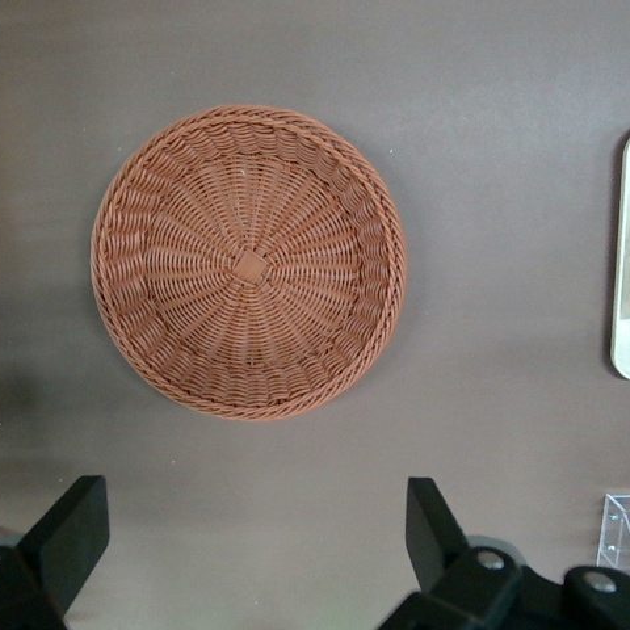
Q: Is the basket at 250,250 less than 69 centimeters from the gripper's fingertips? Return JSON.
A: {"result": true}
